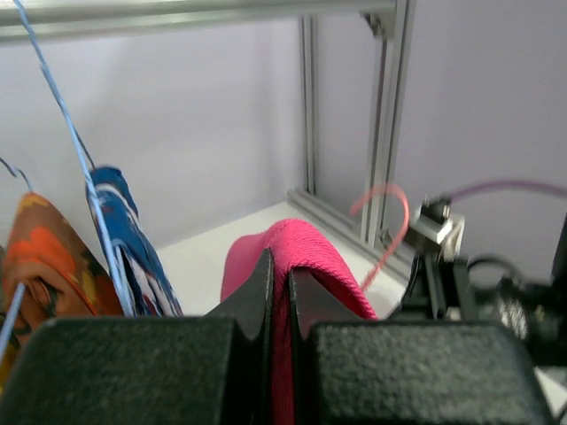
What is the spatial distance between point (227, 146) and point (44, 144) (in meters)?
0.365

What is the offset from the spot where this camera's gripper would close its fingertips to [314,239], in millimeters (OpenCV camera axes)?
(13, -8, -13)

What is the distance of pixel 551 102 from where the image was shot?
0.480 meters

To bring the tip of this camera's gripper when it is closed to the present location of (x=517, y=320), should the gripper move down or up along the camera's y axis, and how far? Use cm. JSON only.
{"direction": "down", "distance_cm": 5.5}

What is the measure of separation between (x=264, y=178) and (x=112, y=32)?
61.7cm

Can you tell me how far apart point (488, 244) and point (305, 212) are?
429mm

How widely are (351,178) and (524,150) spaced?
16.22 inches

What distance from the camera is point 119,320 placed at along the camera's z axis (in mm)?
34

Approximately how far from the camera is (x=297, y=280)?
4.13 inches

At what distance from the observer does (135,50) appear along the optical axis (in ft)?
2.077

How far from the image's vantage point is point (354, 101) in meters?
0.785

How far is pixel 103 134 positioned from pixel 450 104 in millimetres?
644

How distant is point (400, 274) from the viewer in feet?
2.224

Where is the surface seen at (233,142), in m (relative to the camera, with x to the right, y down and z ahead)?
(-0.128, -0.177, 0.836)

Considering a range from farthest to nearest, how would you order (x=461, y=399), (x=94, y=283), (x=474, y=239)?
(x=474, y=239) → (x=94, y=283) → (x=461, y=399)

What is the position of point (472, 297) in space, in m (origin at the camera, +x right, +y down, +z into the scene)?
(0.130, 0.057, 0.240)

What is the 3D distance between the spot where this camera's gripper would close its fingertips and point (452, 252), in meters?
0.210

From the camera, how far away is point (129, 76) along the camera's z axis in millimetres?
646

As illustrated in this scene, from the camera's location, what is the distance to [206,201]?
2.817 ft

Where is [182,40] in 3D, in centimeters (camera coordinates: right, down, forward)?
(-20.3, -34.4, 67.4)

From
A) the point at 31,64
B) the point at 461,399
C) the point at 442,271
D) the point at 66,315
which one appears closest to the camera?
the point at 461,399

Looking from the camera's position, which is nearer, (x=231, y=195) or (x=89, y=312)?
(x=89, y=312)

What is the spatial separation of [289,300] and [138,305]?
0.338m

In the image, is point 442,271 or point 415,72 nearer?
point 442,271

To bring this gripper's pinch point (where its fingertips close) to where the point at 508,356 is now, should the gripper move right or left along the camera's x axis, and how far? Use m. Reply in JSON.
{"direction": "right", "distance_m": 0.022}

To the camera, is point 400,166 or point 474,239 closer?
point 474,239

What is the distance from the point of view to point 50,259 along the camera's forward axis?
0.331m
